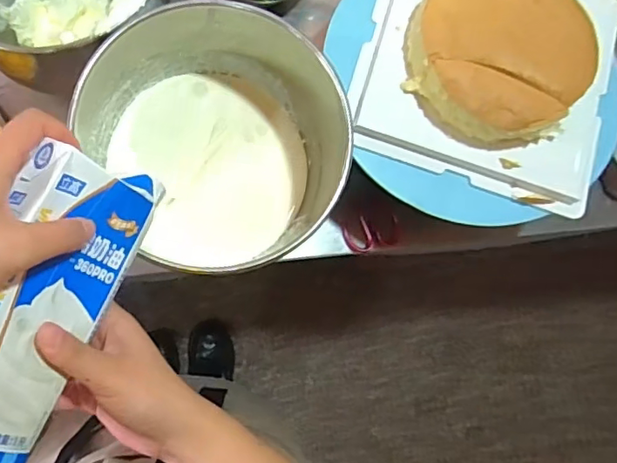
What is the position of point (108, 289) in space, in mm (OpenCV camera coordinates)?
(-137, 40, 365)

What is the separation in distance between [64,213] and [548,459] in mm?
1500

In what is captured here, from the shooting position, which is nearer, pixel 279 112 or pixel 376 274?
pixel 279 112

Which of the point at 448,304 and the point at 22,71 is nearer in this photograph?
the point at 22,71

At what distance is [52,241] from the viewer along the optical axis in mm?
301

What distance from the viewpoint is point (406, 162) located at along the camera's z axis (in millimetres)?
556

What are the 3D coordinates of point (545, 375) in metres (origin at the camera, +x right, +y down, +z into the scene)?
(0.558, 0.340, 1.547)

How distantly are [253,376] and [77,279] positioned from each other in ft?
3.578

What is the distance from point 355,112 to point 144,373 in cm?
31.4

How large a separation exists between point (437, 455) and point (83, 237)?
1347 millimetres

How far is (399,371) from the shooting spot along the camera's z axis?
1468mm

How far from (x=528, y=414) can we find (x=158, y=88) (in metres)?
1.300

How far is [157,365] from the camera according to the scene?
0.378 m

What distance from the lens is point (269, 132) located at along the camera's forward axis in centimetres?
58.6

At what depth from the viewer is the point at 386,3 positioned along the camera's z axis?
1.860 feet

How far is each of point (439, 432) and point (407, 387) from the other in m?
0.128

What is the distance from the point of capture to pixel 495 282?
60.37 inches

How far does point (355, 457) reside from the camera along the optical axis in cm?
143.6

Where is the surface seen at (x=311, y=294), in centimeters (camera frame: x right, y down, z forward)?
(-0.2, 14.9, 141.2)

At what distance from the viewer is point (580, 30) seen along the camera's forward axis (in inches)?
20.98

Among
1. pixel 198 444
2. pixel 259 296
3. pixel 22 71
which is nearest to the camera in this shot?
pixel 198 444

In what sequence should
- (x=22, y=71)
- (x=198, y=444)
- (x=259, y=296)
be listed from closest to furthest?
(x=198, y=444) → (x=22, y=71) → (x=259, y=296)

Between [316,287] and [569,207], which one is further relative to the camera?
[316,287]
